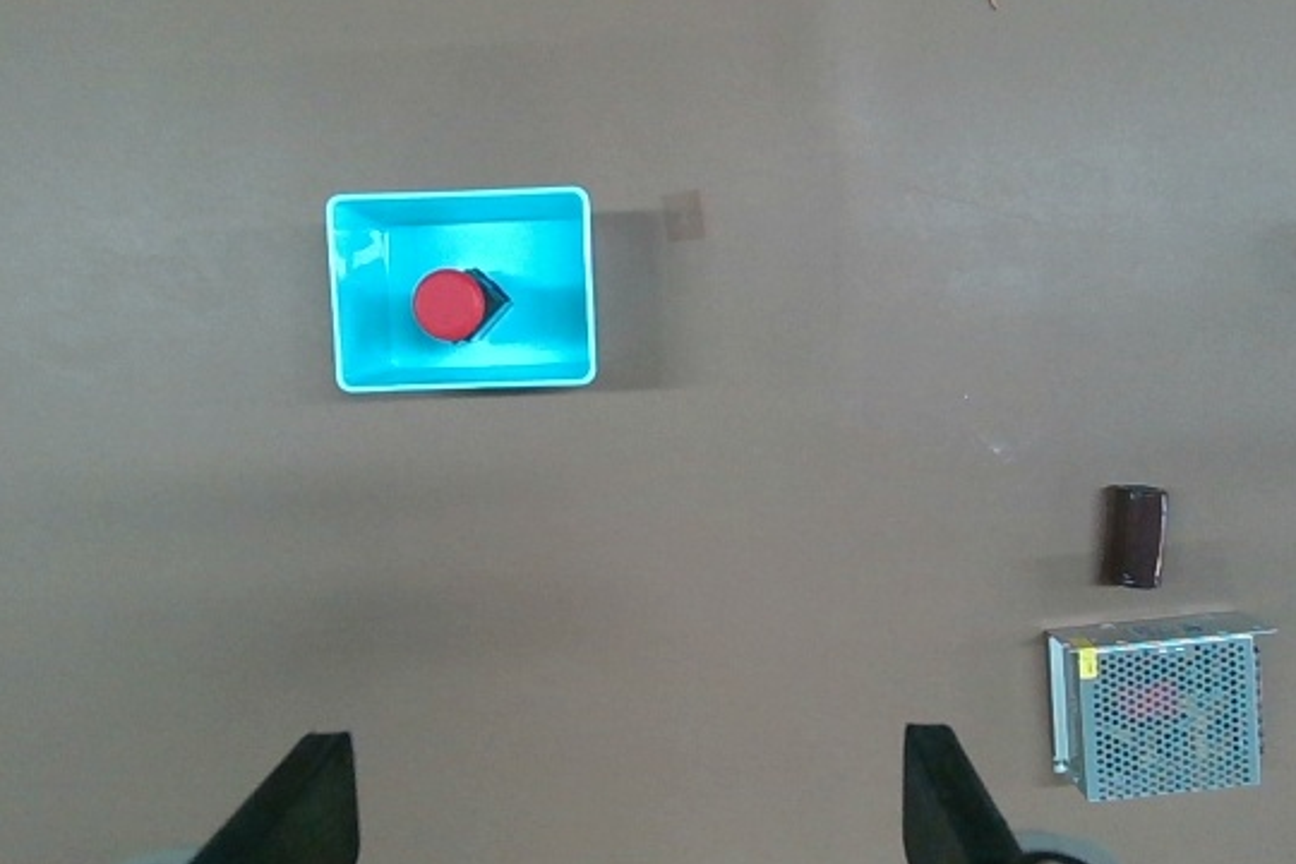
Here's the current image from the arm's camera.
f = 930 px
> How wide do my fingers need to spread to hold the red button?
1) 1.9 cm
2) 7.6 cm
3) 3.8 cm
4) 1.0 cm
3
